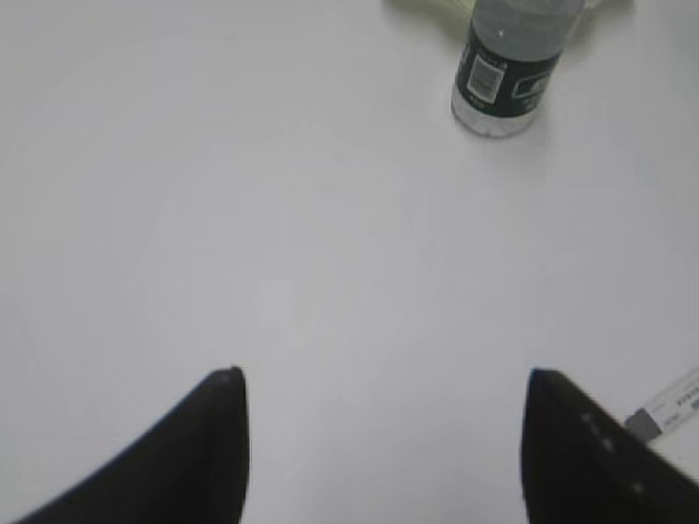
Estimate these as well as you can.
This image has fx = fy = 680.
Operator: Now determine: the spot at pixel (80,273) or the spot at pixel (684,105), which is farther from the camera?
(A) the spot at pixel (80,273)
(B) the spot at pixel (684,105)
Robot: (B)
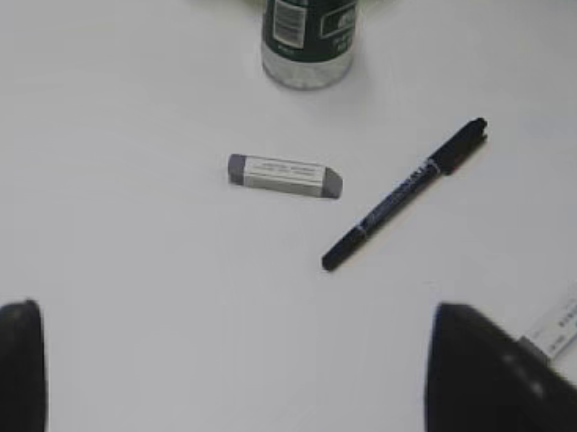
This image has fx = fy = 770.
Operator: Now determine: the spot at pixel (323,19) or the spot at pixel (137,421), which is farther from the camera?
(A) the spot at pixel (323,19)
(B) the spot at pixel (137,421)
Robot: (A)
